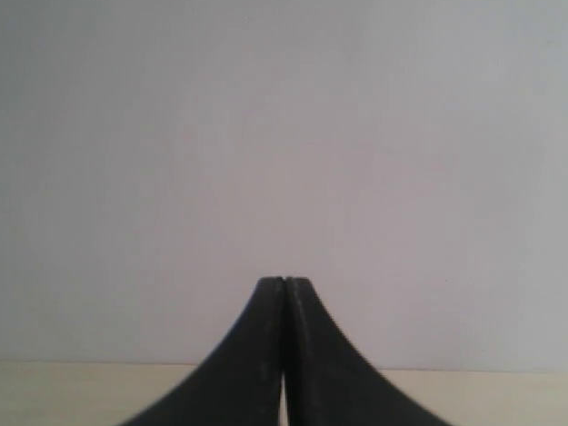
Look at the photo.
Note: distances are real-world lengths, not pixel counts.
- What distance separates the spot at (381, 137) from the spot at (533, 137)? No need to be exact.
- 215 millimetres.
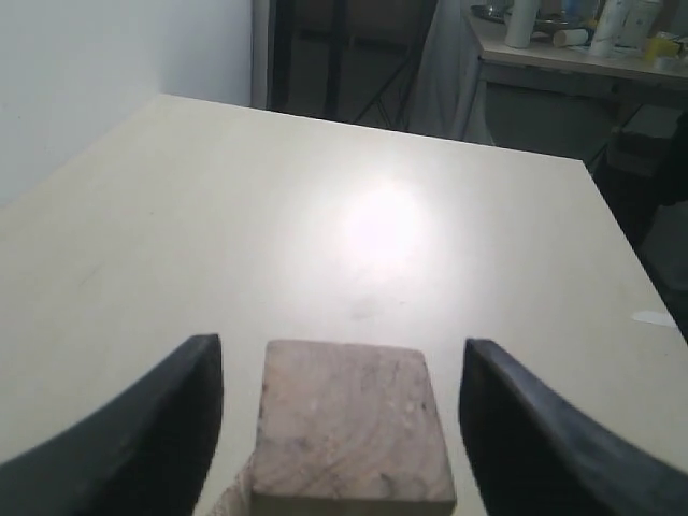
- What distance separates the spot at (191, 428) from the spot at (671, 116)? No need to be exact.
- 2709 millimetres.
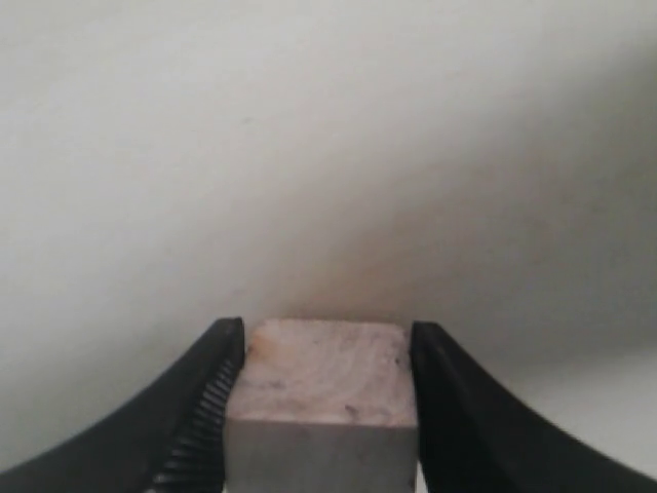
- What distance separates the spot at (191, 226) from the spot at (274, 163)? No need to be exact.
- 30 millimetres.
